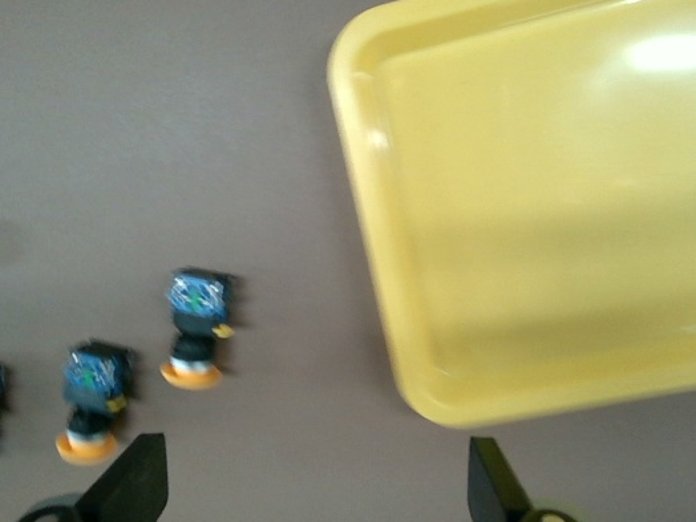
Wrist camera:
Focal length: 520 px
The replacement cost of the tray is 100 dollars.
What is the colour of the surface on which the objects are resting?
The surface is grey.
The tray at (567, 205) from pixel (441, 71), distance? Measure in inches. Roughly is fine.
5 inches.
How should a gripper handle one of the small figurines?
It should grasp the figurine gently around its body and lift it slowly.
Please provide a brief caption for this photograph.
Small figurines beside a yellow tray
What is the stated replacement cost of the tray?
The stated replacement cost of the tray is 100 dollars.
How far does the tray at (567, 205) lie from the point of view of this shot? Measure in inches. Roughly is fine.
13 inches.
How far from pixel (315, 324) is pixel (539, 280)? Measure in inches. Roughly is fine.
6 inches.
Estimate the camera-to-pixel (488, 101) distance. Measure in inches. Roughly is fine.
13 inches.
